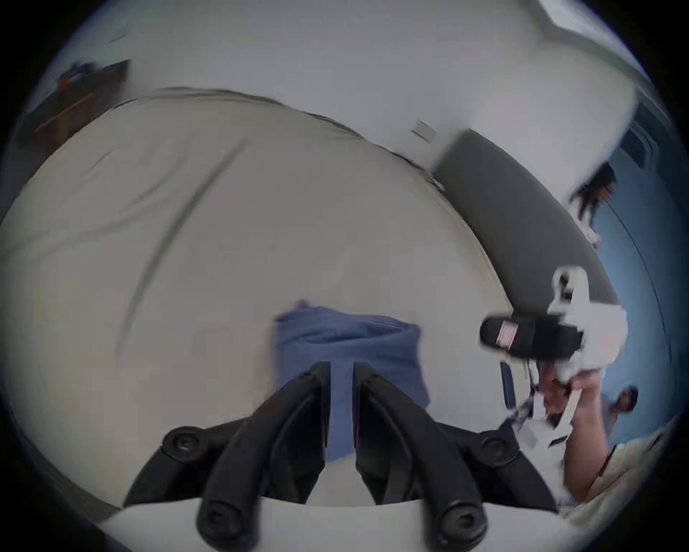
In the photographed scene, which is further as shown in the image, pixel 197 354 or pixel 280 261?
pixel 280 261

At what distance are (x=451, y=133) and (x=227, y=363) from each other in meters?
1.66

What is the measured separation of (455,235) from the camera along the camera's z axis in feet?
2.59

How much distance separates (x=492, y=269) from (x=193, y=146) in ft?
3.92

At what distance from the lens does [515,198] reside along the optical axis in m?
0.77

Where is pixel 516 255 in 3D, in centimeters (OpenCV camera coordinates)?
(84.0, -10.5, 76.4)

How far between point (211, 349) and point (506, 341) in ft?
1.03

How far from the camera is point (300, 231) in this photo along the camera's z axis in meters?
0.36

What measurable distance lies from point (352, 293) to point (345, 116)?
116.2cm

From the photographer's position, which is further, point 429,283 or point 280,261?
point 429,283

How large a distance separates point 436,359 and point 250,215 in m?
0.43

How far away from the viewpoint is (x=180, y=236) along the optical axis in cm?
23.4

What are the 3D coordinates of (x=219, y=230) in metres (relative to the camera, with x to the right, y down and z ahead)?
(-0.195, -0.072, 0.273)

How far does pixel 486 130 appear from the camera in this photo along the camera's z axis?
939 millimetres

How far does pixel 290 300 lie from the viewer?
0.895 feet

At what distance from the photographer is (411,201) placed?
0.74 m

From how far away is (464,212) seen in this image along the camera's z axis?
3.543 feet

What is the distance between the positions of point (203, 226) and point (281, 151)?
1.232 feet

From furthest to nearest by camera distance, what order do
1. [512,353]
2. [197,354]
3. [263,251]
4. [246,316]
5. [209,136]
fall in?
[209,136] > [263,251] > [246,316] > [197,354] > [512,353]

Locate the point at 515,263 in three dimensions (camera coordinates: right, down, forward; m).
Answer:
(0.829, -0.064, 0.767)

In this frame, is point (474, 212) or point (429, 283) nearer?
point (429, 283)

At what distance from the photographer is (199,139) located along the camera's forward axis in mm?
371

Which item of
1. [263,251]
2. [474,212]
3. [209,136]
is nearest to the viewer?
[263,251]
